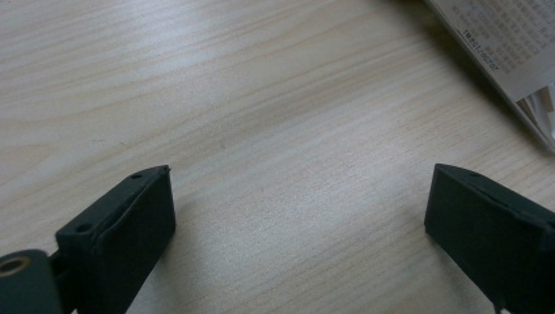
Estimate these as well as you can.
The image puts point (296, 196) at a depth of 10.8 centimetres.
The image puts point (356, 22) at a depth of 15.5 centimetres.
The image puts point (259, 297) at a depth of 9.3 centimetres.
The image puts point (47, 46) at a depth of 14.0 centimetres.
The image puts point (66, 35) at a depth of 14.4 centimetres.
